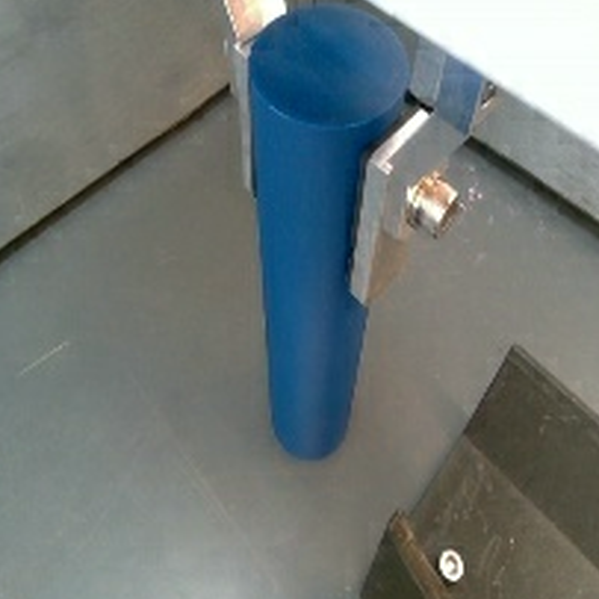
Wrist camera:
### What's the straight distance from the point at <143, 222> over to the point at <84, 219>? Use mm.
40 millimetres

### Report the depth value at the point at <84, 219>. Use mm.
Around 300 millimetres.

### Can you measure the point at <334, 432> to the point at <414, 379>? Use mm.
Approximately 55 millimetres.

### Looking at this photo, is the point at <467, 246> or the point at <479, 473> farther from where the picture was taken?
The point at <467, 246> sits farther back.

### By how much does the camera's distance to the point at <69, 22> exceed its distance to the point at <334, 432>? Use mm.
Just about 75 millimetres.

